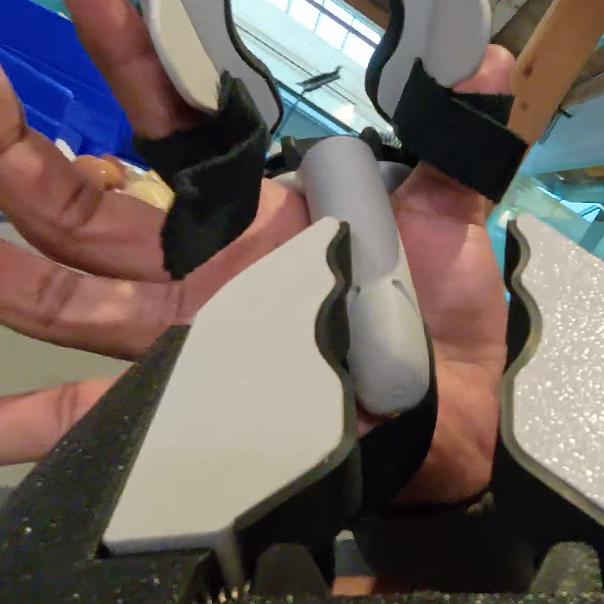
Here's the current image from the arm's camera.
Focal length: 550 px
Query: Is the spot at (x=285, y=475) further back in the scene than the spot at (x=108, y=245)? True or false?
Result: false
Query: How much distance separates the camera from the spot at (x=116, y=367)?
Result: 13.1 inches
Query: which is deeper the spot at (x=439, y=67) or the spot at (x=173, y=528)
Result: the spot at (x=439, y=67)
